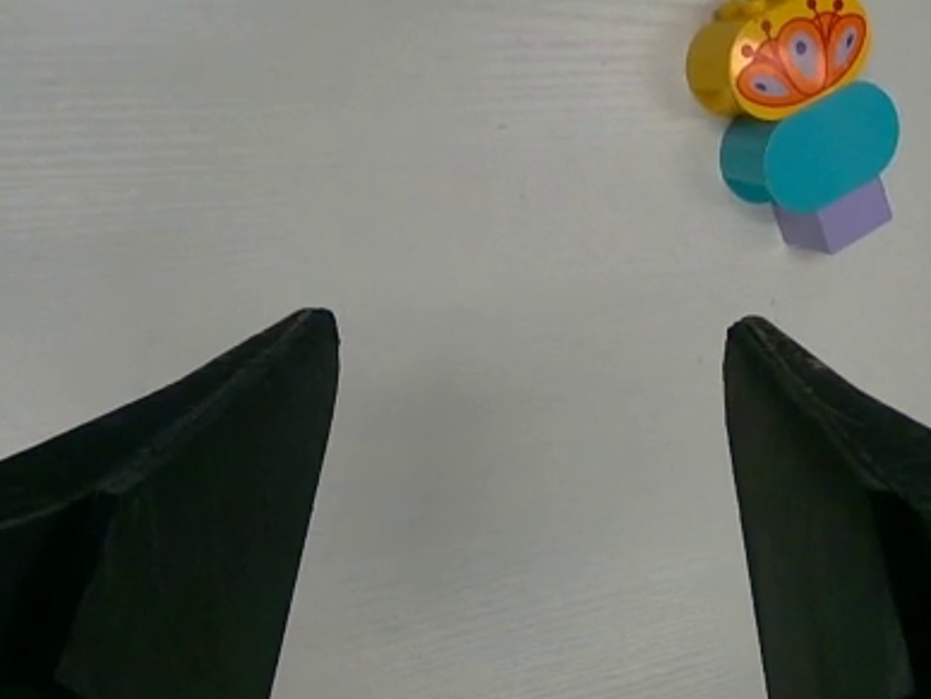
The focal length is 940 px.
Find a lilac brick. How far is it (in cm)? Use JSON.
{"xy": [826, 229], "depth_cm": 35.3}
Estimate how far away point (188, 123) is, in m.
0.29
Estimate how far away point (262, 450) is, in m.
0.11
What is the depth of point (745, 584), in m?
0.40
